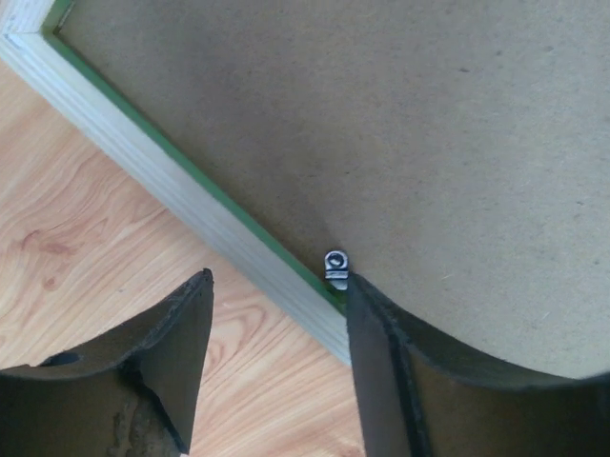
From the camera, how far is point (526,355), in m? 0.159 m
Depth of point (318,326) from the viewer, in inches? 6.0 in
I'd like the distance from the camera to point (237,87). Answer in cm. 12.9 cm
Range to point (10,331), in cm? 19.4 cm
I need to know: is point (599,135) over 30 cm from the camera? no
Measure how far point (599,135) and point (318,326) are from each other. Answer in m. 0.106 m
